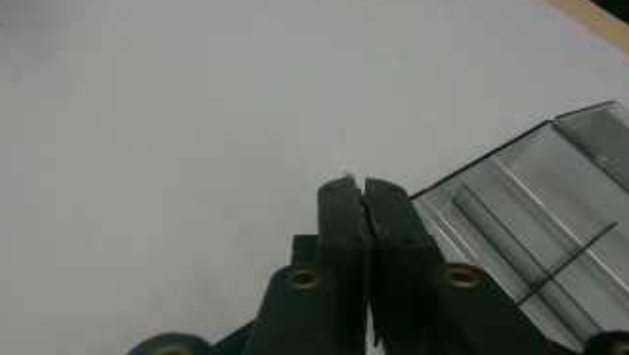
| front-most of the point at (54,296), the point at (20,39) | The point at (54,296). |
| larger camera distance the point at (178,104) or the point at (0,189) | The point at (178,104). |
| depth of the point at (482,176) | 229 mm. |
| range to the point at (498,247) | 226 mm. |
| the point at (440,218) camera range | 231 mm. |
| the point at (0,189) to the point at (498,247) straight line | 261 mm. |
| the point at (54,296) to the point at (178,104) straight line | 127 mm. |
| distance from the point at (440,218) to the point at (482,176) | 33 mm. |
